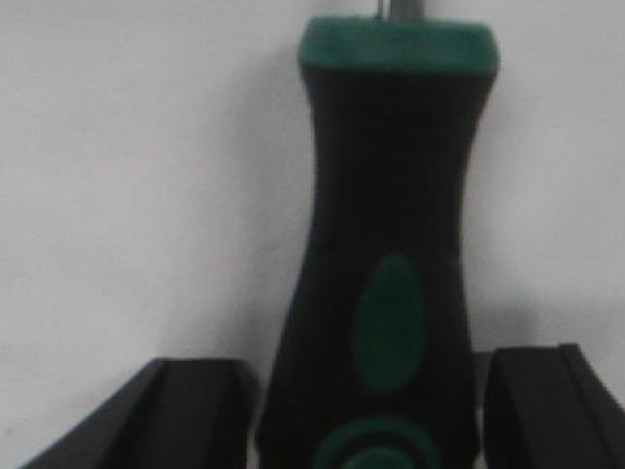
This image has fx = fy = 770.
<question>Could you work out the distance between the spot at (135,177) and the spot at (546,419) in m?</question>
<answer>0.068</answer>
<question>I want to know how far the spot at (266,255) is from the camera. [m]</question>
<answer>0.127</answer>
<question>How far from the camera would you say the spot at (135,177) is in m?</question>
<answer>0.118</answer>
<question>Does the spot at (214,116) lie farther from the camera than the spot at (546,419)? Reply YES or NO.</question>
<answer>YES</answer>
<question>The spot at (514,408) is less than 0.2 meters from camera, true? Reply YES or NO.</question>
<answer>YES</answer>
